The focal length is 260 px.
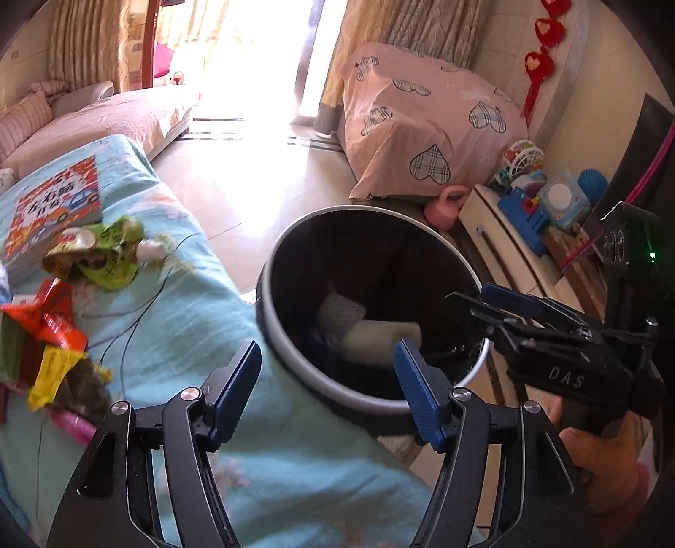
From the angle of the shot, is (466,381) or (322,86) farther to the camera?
(322,86)

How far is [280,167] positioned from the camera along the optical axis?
1.386 meters

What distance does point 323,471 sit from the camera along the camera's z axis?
12.1 cm

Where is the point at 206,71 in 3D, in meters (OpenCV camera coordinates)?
(-1.467, -2.554, 2.227)

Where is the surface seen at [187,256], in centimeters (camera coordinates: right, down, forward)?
(-11.9, -1.7, 20.3)

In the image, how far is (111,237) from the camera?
181mm

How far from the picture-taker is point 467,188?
1073 millimetres

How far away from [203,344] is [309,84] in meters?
2.163

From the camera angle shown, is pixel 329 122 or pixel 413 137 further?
pixel 329 122

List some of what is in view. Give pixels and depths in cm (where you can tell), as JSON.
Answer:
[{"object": "yellow wrapper", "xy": [51, 375]}, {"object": "green wrapper", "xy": [106, 261], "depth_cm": 17.6}, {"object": "desk", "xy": [203, 295], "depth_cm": 18.6}, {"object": "red wrapper", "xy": [47, 321]}, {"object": "picture book", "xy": [55, 211]}]

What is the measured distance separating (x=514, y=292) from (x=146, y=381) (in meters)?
0.294

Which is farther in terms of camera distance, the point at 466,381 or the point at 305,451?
the point at 466,381

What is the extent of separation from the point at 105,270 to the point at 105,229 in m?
0.044

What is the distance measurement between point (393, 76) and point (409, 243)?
134.1cm

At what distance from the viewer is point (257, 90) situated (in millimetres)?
2413

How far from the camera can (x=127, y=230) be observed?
19.0 centimetres

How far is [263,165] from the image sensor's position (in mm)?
1368

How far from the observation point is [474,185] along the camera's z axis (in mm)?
1054
